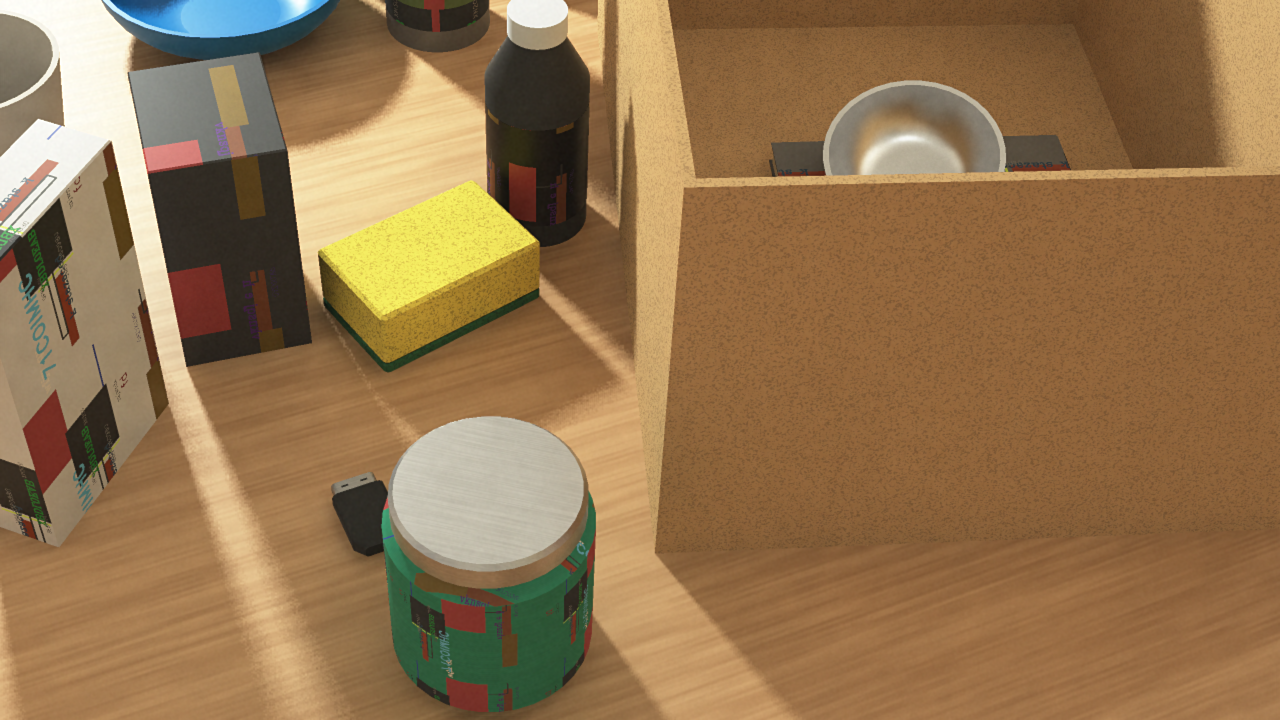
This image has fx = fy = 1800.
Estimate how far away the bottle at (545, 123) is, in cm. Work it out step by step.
Physical span ≈ 5.2 cm
Opposite edges: (485, 123), (588, 123)
Span in pixels = 588 − 485 = 103 px
Distance = focal length × physical span / span in pixels = 1800 × 5.2 / 103 = 90.9 cm
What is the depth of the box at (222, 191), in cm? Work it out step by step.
Physical span ≈ 14.5 cm
Opposite edges: (197, 62), (255, 353)
Span in pixels = √((255 − 197)² + (353 − 62)²) = 297 px
Distance = focal length × physical span / span in pixels = 1800 × 14.5 / 297 = 87.9 cm
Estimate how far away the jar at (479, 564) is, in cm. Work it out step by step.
Physical span ≈ 8.3 cm
Opposite edges: (385, 564), (594, 564)
Span in pixels = 594 − 385 = 209 px
Distance = focal length × physical span / span in pixels = 1800 × 8.3 / 209 = 71.5 cm
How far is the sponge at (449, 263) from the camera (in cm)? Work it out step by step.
Physical span ≈ 10.4 cm
Opposite edges: (337, 319), (522, 227)
Span in pixels = √((522 − 337)² + (319 − 227)²) = 207 px
Distance = focal length × physical span / span in pixels = 1800 × 10.4 / 207 = 90.4 cm
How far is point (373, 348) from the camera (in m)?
0.891
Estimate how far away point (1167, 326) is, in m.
0.740
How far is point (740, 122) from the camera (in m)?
1.036
